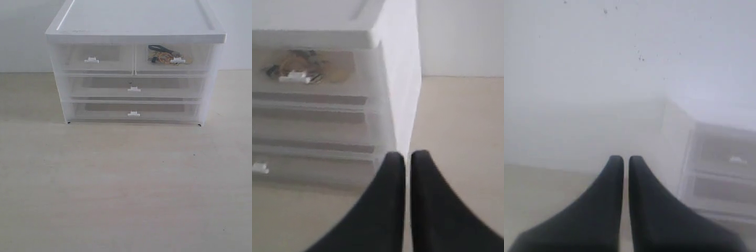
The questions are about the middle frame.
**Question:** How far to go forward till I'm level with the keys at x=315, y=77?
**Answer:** About 254 mm.

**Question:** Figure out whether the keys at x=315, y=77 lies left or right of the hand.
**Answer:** Left.

